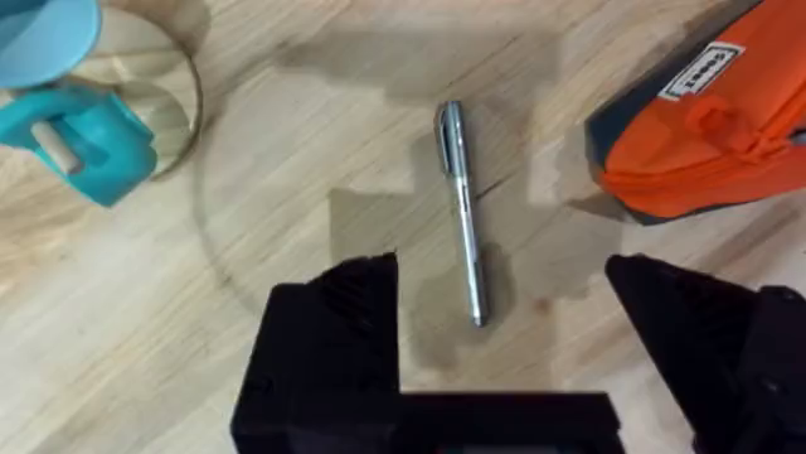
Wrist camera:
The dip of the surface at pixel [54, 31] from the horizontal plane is 13°.
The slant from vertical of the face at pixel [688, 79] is 11°.
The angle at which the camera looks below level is 80°.
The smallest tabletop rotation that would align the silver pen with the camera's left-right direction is 79°.
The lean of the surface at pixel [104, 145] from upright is 42°.
